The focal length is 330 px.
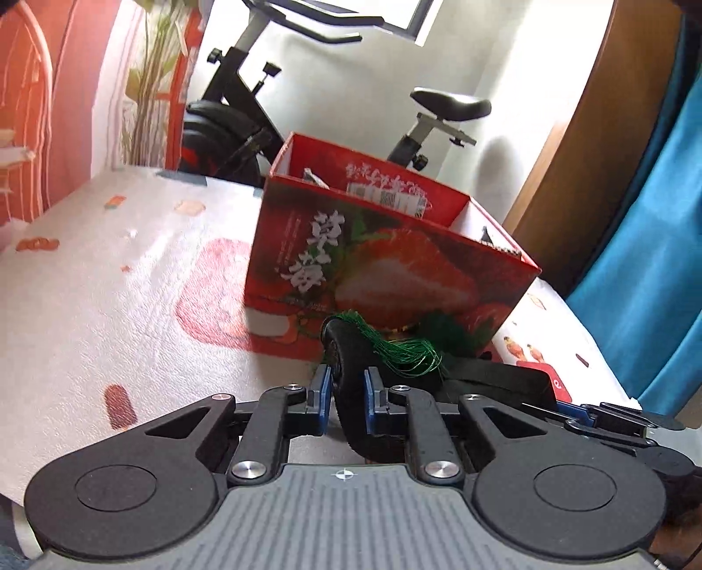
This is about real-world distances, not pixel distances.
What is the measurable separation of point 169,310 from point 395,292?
0.221 metres

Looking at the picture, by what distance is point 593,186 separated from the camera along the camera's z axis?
650 mm

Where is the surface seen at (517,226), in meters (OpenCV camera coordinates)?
(0.432, -0.174, 0.736)

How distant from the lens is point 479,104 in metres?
0.751

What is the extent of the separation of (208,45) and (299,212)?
1.102 metres

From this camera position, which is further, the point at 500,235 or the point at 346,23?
the point at 346,23

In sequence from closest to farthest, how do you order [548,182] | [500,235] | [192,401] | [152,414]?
[152,414] < [192,401] < [500,235] < [548,182]

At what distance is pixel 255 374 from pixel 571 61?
99.4cm

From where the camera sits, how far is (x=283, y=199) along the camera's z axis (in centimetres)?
26.6

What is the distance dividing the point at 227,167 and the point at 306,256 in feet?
2.366

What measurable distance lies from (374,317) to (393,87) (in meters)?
1.053

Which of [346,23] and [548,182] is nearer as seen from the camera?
[346,23]

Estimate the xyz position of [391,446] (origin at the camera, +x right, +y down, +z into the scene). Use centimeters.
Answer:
(2.2, 7.4, 14.7)

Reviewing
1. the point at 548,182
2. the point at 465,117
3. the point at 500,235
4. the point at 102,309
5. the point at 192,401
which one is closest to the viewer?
the point at 192,401

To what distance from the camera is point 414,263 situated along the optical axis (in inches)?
12.23

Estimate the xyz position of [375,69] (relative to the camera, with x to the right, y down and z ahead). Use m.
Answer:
(0.105, -0.821, 0.984)

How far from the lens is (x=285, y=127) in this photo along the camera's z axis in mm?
1092

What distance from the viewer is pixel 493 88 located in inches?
36.15

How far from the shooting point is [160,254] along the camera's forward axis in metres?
0.324

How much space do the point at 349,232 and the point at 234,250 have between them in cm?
16.7

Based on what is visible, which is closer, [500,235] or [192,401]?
[192,401]

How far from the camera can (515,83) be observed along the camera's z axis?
79.2cm

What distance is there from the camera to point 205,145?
82.6 centimetres
